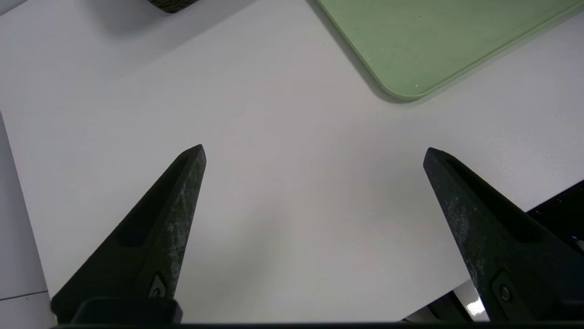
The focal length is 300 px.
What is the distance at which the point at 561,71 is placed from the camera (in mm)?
293

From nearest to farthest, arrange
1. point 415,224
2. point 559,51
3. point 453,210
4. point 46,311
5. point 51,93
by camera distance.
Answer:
point 453,210, point 415,224, point 559,51, point 46,311, point 51,93

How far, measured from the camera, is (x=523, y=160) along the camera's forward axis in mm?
278

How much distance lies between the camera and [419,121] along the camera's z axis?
302 millimetres

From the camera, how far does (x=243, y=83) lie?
0.344 metres

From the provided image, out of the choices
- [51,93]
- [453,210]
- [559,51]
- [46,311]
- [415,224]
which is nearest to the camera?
[453,210]

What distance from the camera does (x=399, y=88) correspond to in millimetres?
311

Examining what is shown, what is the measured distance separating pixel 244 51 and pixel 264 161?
0.142 m

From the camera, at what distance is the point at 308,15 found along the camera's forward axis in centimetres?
35.4

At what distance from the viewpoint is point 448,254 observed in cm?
26.7

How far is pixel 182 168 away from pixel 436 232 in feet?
0.822

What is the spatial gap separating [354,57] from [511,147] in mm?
183

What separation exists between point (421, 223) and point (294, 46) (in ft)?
0.783

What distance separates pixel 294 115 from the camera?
324 millimetres

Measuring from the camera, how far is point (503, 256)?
0.077 meters

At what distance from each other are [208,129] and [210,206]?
88 mm

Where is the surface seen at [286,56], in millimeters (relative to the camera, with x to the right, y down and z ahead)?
(-6, -129, 344)

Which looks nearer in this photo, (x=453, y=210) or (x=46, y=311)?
(x=453, y=210)

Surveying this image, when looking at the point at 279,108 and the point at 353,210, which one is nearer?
the point at 353,210

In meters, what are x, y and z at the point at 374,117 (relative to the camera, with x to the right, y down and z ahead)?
(0.088, -0.052, 0.311)

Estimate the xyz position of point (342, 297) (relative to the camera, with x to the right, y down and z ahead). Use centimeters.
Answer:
(4.7, 12.1, 27.2)

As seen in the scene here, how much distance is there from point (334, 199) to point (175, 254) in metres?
0.220

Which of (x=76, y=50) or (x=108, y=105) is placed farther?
(x=76, y=50)
